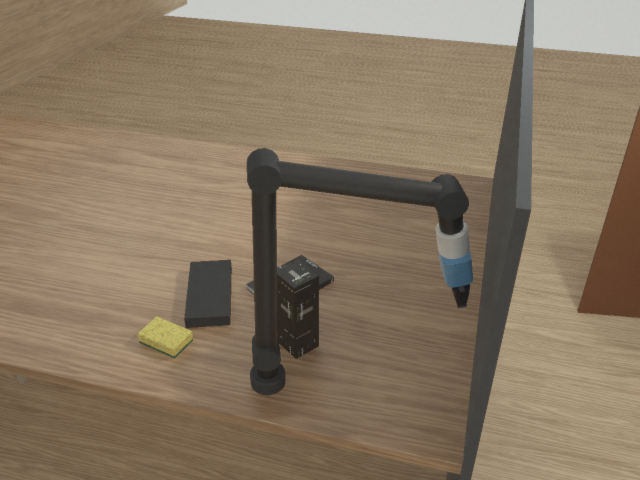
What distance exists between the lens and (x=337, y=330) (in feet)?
4.945

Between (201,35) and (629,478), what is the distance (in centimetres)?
468.6

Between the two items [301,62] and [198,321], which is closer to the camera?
[198,321]

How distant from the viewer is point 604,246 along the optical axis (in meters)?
2.491

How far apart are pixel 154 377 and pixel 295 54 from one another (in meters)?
4.153

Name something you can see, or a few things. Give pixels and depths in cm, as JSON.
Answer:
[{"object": "box", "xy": [297, 309], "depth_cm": 135.4}]

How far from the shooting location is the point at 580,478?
206.1 cm

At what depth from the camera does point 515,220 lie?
0.886m

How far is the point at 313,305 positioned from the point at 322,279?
0.254 metres

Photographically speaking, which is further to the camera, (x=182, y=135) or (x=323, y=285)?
(x=182, y=135)

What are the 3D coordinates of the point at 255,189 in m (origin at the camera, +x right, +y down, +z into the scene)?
(-0.105, -0.082, 1.068)

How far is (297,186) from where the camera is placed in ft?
3.549

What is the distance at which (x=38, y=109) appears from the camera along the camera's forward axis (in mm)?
4310

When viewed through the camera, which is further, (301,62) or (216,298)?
(301,62)

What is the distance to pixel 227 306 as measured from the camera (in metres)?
1.529

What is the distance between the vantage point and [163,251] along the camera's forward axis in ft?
5.757

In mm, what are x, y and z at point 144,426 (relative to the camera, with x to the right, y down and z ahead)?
(-594, 632, 2223)

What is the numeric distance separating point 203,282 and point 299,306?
1.139 feet
